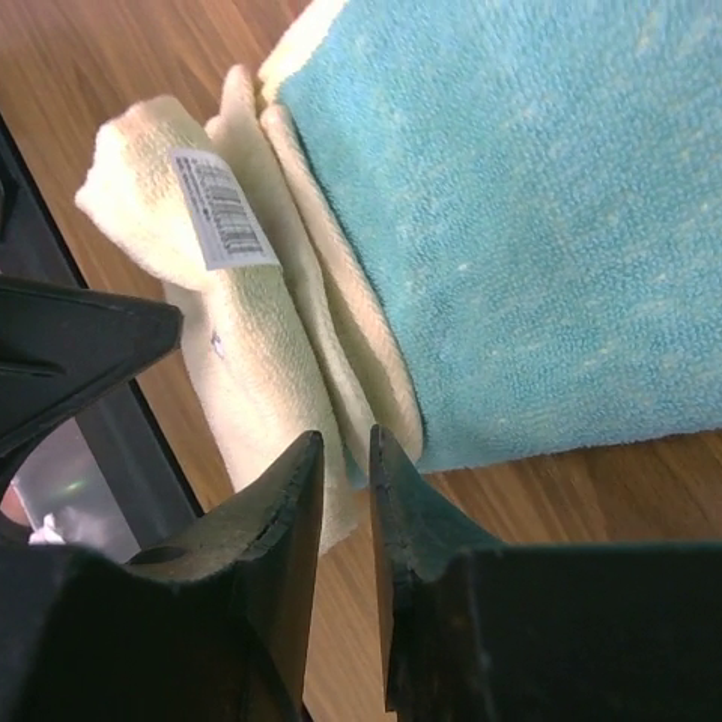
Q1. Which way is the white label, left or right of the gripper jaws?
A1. Left

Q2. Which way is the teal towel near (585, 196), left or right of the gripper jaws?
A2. Right

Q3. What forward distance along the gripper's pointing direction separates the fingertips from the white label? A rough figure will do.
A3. 5 centimeters

